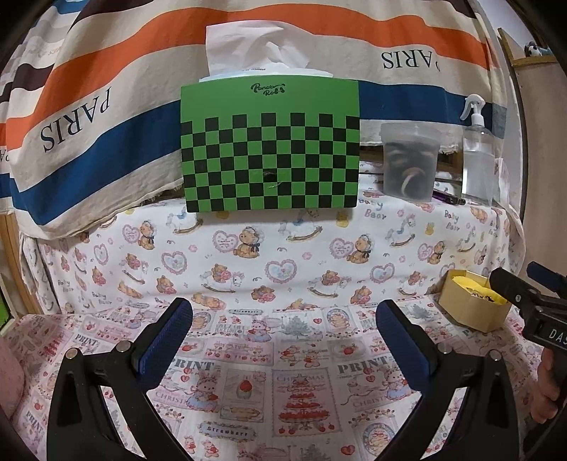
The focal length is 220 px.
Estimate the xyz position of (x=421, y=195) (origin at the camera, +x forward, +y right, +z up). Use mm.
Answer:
(247, 188, 56)

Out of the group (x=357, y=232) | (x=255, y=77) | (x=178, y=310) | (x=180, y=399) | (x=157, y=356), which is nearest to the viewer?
(x=157, y=356)

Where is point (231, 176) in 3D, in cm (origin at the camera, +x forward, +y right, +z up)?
(19.3, -4.7, 5.6)

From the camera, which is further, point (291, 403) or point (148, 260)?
point (148, 260)

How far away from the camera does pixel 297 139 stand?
0.18 metres

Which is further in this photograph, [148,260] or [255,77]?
[148,260]

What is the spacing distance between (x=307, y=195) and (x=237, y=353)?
6.81 inches

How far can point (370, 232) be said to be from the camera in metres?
0.24

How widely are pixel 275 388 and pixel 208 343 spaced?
91 millimetres

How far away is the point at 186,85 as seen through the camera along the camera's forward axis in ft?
0.51

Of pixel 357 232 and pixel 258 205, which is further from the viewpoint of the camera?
pixel 357 232

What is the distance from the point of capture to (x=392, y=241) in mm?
246

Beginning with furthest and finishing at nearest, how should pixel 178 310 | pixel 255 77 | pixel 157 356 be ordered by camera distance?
1. pixel 255 77
2. pixel 178 310
3. pixel 157 356

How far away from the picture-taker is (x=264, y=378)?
17.0cm

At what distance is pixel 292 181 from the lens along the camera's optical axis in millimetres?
197

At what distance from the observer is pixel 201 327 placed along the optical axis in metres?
0.23

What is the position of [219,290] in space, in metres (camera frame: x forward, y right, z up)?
(0.257, -0.078, -0.067)

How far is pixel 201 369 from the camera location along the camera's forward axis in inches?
6.71

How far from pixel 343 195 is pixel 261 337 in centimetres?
17.4

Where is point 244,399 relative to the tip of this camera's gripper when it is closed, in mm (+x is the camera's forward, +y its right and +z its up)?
(15, -32, -103)

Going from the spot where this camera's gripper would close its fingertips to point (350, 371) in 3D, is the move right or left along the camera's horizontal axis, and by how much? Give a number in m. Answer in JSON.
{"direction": "right", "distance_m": 0.066}

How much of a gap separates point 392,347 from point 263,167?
0.17 metres

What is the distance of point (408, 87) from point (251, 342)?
429 mm

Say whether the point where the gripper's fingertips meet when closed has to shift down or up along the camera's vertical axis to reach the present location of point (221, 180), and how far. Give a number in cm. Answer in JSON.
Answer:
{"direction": "up", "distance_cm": 8.8}

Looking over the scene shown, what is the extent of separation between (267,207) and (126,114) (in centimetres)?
20.4

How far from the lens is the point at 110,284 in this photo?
0.25 metres

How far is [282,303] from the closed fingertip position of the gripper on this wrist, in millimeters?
151
